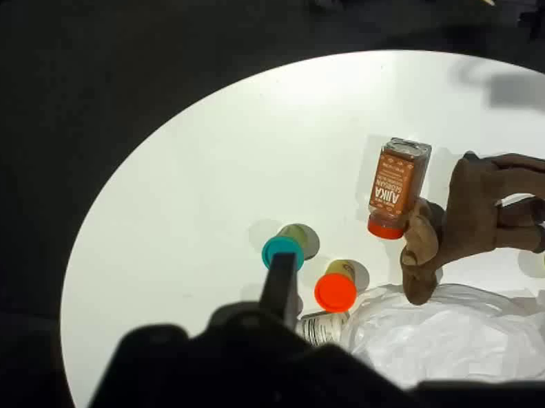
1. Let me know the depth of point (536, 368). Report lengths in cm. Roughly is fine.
roughly 60 centimetres
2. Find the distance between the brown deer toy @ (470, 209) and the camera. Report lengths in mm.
roughly 523 millimetres
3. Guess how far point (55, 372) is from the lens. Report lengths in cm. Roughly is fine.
roughly 201 centimetres
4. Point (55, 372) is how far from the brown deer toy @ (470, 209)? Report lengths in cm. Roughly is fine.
roughly 190 centimetres
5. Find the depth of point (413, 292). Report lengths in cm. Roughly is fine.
roughly 58 centimetres
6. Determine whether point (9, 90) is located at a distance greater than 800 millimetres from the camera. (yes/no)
yes
